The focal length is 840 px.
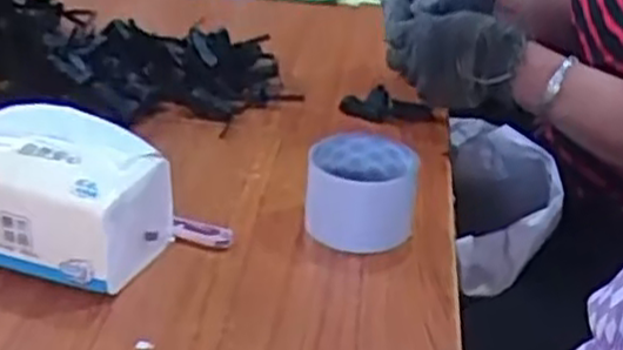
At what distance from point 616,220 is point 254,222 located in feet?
1.304

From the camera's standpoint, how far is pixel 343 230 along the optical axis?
633 mm

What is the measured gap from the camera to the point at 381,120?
2.700 feet

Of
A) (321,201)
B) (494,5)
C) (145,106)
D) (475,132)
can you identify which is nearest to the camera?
(321,201)

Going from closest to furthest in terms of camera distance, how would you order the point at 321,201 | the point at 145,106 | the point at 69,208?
the point at 69,208 < the point at 321,201 < the point at 145,106

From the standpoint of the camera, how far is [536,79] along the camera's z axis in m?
0.752

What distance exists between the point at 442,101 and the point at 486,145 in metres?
0.181

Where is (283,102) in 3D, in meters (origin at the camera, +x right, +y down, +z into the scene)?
(-0.027, -0.072, 0.849)

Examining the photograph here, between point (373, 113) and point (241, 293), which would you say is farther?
point (373, 113)

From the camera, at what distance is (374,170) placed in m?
0.679

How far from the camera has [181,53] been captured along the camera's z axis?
34.20 inches

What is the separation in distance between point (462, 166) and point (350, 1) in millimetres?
340

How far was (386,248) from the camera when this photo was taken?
2.095ft

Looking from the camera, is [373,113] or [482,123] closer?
[373,113]

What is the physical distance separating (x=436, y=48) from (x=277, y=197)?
0.746 feet

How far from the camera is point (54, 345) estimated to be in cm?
51.7

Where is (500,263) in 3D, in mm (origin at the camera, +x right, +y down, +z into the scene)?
(184, 87, 814)

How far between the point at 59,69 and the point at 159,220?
30.5 centimetres

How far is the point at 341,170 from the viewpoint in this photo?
0.671 metres

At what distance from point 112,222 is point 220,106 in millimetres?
292

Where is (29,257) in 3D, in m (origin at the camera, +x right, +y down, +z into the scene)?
(-0.184, 0.054, 0.564)

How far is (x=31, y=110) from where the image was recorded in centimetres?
60.8

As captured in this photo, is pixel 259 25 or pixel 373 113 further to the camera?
pixel 259 25
